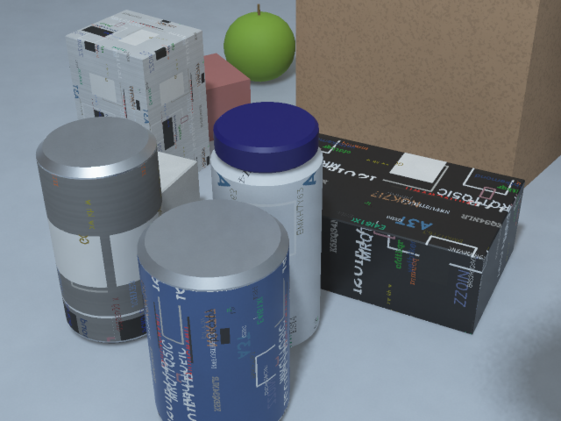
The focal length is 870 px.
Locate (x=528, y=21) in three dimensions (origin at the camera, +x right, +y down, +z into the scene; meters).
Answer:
(0.162, -0.124, 0.572)

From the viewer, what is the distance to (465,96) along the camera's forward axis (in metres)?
0.628

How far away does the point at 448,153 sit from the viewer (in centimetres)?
66.0

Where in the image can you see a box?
(415, 231)

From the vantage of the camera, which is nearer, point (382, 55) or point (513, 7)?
point (513, 7)

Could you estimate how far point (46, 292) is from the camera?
561 millimetres

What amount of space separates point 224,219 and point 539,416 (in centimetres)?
20.1

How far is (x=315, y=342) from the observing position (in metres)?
0.519

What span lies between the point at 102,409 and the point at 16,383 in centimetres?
5.6

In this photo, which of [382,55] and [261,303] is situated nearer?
[261,303]

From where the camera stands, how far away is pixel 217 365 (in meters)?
0.417

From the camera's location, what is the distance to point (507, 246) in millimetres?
563

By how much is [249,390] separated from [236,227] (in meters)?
0.082

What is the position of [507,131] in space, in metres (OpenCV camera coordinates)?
(0.160, -0.056, 0.618)

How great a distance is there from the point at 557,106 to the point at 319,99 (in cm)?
18.8

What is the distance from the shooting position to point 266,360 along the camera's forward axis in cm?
42.9

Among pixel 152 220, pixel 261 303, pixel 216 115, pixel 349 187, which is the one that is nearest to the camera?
pixel 261 303

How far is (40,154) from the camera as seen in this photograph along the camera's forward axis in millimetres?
468

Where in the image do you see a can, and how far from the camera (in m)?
(217, 311), 0.400 m
